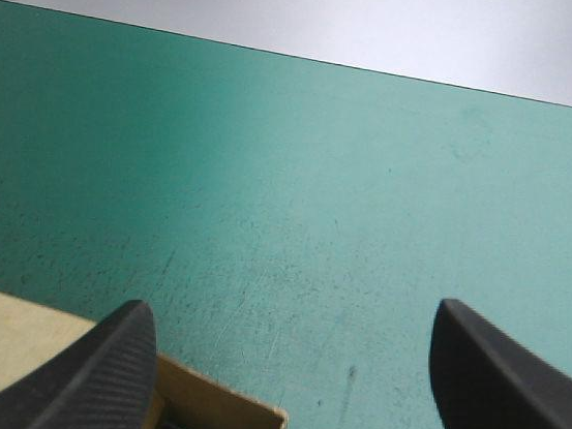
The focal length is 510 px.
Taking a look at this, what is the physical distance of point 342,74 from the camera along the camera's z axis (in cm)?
62.1

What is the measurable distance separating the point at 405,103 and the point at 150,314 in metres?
0.54

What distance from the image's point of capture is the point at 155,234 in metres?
0.51

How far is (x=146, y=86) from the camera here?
1.970ft

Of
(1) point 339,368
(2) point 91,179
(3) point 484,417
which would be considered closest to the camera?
(3) point 484,417

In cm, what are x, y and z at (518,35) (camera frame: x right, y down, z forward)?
(30.0, -23.1, 66.0)

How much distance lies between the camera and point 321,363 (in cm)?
45.0

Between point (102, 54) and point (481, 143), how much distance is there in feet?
1.51

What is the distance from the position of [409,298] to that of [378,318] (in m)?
0.04

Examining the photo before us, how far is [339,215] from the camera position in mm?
524

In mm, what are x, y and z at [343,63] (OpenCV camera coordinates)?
(72, -187, 629)

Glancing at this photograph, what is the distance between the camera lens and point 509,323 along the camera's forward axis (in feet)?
1.55

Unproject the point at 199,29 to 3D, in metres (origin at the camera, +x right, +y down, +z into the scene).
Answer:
(-0.110, -0.236, 0.647)

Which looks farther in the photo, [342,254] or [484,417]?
[342,254]

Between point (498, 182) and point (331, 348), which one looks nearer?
point (331, 348)

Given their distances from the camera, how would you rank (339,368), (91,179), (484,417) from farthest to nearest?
(91,179) → (339,368) → (484,417)

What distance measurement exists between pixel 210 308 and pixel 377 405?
167 mm

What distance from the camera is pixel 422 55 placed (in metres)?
0.64

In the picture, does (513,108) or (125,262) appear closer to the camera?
(125,262)

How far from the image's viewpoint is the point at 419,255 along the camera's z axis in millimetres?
505

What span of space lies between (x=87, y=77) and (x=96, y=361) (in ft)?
1.91

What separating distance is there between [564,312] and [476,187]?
0.482ft

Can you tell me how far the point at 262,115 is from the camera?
0.59 meters
